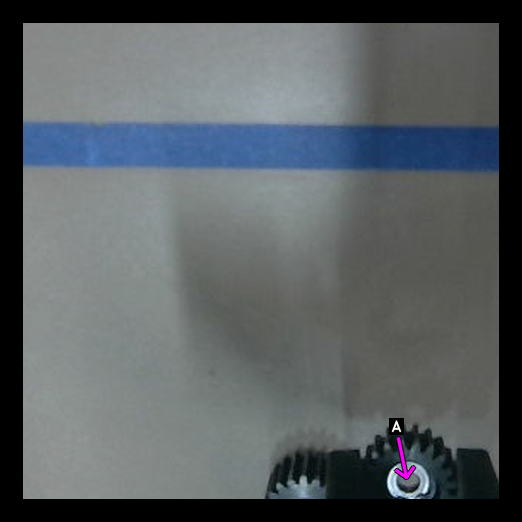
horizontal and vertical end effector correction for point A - left by 0.1 centimeters, up by 0.7 centimeters
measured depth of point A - 15.4 centimeters
